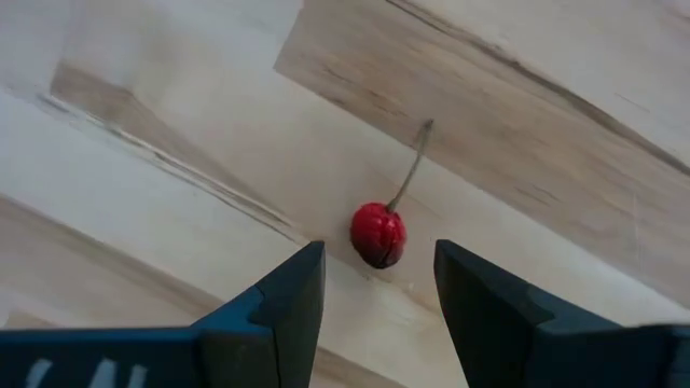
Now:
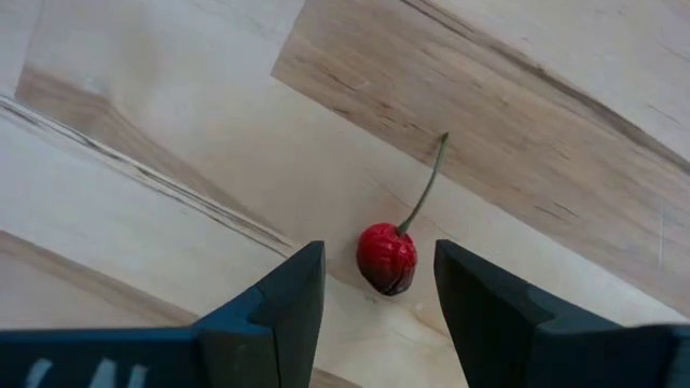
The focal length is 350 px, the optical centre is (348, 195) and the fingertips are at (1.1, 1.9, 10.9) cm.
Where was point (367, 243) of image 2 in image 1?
[359, 220]
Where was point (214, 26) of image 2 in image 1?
[224, 26]
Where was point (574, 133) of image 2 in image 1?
[550, 120]
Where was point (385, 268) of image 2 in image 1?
[375, 242]
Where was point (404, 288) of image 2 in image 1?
[394, 261]
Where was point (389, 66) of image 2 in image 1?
[379, 59]
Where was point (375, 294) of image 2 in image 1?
[368, 270]
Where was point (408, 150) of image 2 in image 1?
[396, 135]
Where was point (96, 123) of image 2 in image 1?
[120, 113]
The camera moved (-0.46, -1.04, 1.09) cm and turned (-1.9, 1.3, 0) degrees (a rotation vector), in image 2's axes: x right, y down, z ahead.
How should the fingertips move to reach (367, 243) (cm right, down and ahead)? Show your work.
Match in image 1: (359, 220)
Lens distortion: small
Corrected for the turn = (359, 220) rotated by (1.9, -1.3, 0) degrees = (351, 208)
Parallax in y = 208 - 243 = -35 px
Pixels from centre = 208 - 195 = 13 px
Depth = (focal length · move down - pixels from centre · move ahead) / parallax = (350 · (-1.04) - 13 · 1.09) / (-35) = (-364 - 14.17) / (-35) = -378.17 / (-35) = 10.8 cm
Right of the camera = (x - centre x) · depth / focal length = (367 - 348) · 10.8 / 350 = 0.6 cm
Down from the camera = (y - centre y) · depth / focal length = (243 - 195) · 10.8 / 350 = 1.5 cm
Offset = (right, down, depth) - fingertips = (0.6, 1.5, 10.8) - (1.1, 1.9, 10.9) = (-0.5, -0.4, -0.1) cm
Between the fingers? yes
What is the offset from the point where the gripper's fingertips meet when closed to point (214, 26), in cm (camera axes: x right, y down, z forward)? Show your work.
Match in image 1: (224, 26)
Lens distortion: small
Corrected for the turn = (224, 26) rotated by (1.9, -1.3, 0) degrees = (213, 10)
Parallax in y = 10 - 26 = -16 px
Pixels from centre = 10 - 195 = -185 px
Depth = (focal length · move down - pixels from centre · move ahead) / parallax = (350 · (-1.04) - (-185) · 1.09) / (-16) = (-364 - (-201.65)) / (-16) = -162.35 / (-16) = 10.1 cm
Right of the camera = (x - centre x) · depth / focal length = (214 - 348) · 10.1 / 350 = -3.9 cm
Down from the camera = (y - centre y) · depth / focal length = (26 - 195) · 10.1 / 350 = -4.9 cm
Offset = (right, down, depth) - fingertips = (-3.9, -4.9, 10.1) - (1.1, 1.9, 10.9) = (-5.0, -6.8, -0.8) cm
Between the fingers? no
